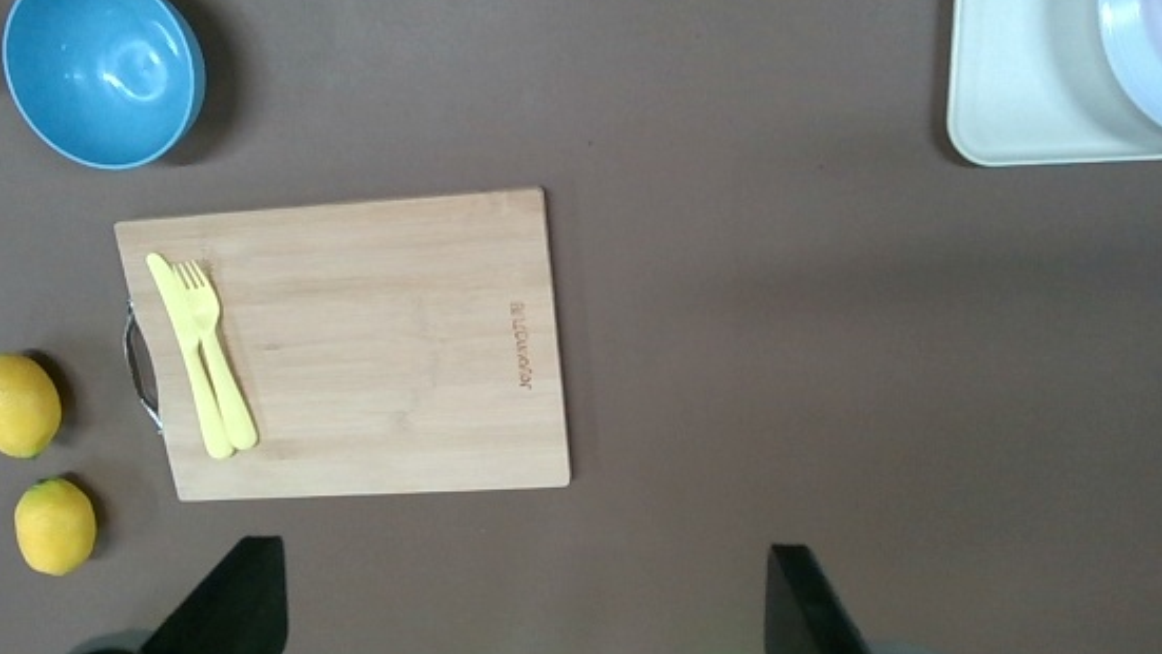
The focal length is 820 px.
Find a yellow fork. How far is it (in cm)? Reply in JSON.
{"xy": [205, 313], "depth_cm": 63.0}
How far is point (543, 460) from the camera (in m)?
0.652
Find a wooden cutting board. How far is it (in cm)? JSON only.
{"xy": [351, 340], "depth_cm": 63.4}
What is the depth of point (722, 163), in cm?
59.4
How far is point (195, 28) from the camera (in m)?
0.592
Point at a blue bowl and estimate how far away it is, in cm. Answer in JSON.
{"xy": [104, 68], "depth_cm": 58.8}
